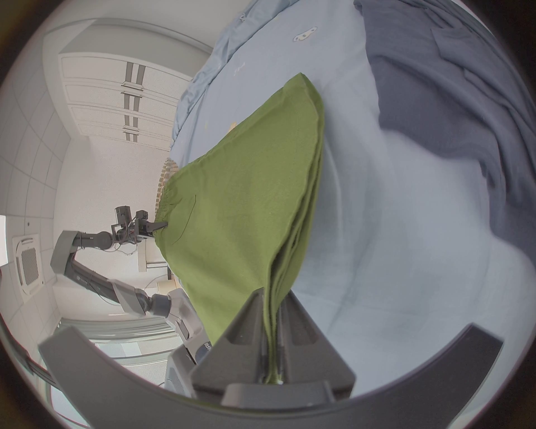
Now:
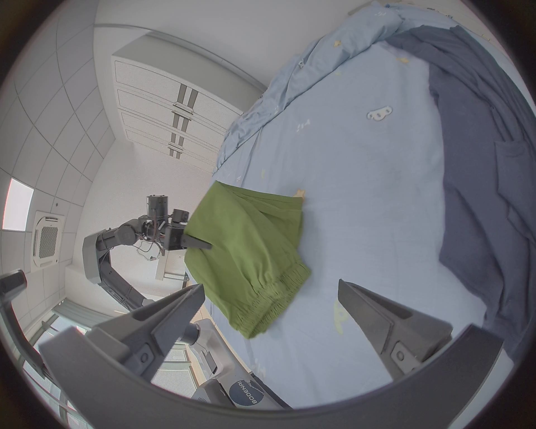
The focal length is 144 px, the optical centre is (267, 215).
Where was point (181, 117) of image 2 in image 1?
[131, 96]
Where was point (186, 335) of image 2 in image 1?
[158, 307]
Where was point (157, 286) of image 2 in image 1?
[141, 278]
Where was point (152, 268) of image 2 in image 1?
[133, 262]
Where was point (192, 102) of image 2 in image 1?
[140, 78]
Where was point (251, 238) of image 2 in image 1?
moved
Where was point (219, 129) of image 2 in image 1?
[171, 101]
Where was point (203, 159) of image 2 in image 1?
[161, 136]
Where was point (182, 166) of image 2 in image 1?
[141, 149]
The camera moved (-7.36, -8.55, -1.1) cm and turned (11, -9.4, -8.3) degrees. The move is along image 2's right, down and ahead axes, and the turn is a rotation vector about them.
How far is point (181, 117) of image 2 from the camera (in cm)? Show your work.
Match in image 1: (131, 96)
Lens distortion: too large to triangulate
Depth by eye ≈ 127.7 cm
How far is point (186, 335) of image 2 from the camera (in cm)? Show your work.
Match in image 1: (158, 307)
Lens distortion: too large to triangulate
Depth by eye ≈ 37.7 cm
